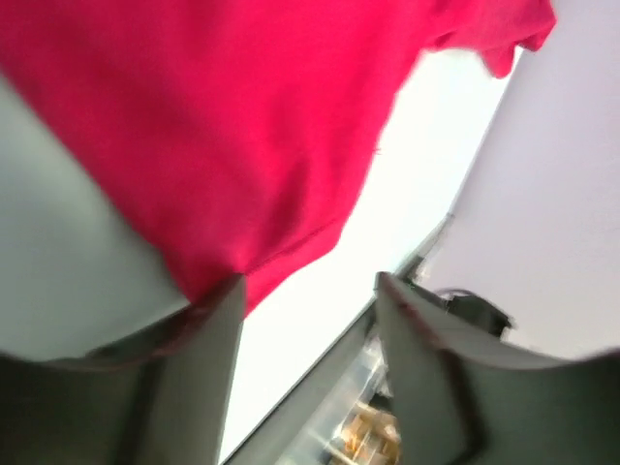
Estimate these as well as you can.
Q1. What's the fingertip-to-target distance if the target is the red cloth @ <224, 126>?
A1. 7.2 centimeters

